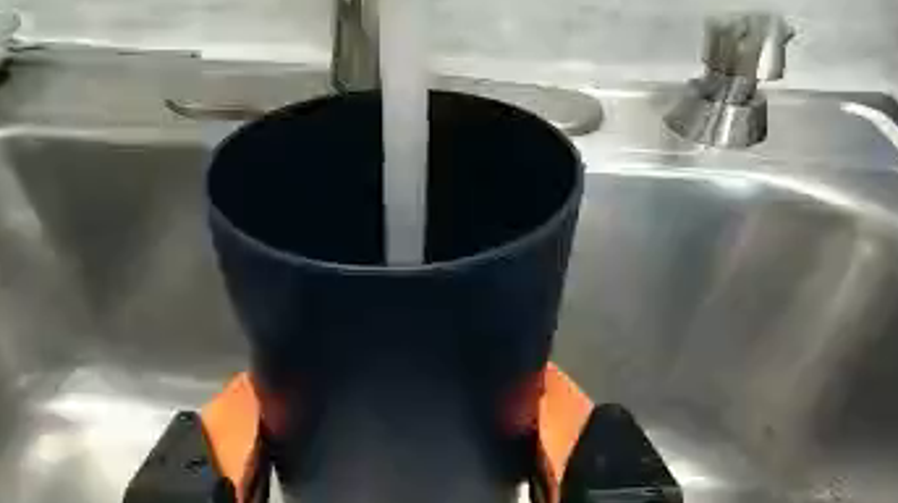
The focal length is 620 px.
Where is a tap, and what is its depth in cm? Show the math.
Pixel: (744, 51)
Edge pixels: (710, 144), (748, 13)
Span in pixels = √((748 - 710)² + (144 - 13)²) = 136 px
Physical span ≈ 6.6 cm
Distance = focal length · physical span / span in pixels = 620 · 6.6 / 136 = 30.1 cm
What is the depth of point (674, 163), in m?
0.327
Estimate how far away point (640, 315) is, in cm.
36.9
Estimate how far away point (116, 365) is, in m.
0.439
